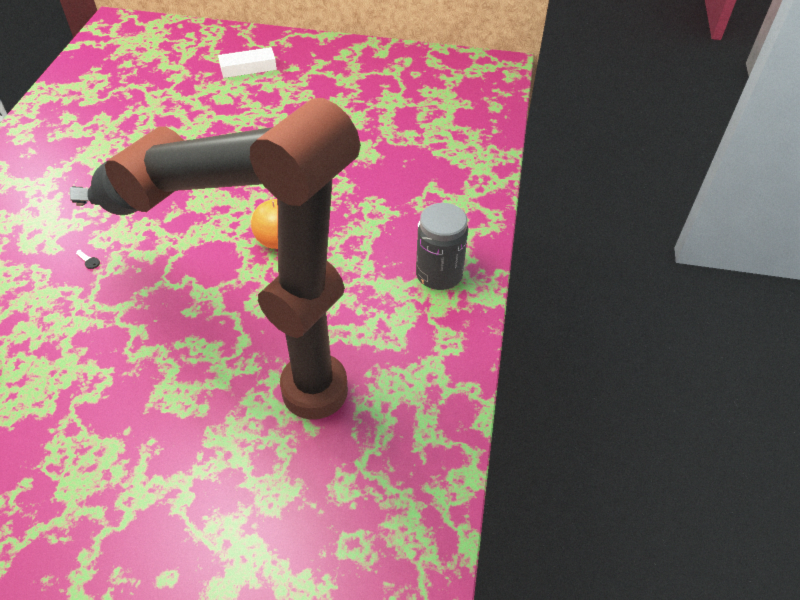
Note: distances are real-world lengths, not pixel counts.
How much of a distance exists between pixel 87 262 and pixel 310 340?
46.1 cm

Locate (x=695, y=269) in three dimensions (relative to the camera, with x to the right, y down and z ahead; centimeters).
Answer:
(90.6, -9.4, 223.5)

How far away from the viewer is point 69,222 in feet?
3.76

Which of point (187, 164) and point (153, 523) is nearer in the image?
point (187, 164)

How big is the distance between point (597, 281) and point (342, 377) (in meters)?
1.45

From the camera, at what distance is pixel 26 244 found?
1.11m

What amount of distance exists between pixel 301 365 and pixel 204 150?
290 millimetres

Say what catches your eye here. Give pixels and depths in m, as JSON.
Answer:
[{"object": "jar", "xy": [441, 246], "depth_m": 0.990}]

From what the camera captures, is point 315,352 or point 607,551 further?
point 607,551

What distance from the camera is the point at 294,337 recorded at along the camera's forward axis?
2.696ft

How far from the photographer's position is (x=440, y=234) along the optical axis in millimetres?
977

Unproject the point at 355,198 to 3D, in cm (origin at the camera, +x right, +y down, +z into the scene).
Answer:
(-7.3, -16.6, 119.0)

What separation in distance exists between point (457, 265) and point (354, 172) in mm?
305

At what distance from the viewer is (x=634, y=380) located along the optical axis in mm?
1972

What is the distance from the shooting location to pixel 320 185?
613 mm

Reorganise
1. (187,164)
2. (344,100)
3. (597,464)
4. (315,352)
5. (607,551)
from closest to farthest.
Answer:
1. (187,164)
2. (315,352)
3. (344,100)
4. (607,551)
5. (597,464)

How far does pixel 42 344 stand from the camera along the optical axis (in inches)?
39.15

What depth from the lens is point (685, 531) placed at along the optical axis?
5.589 feet
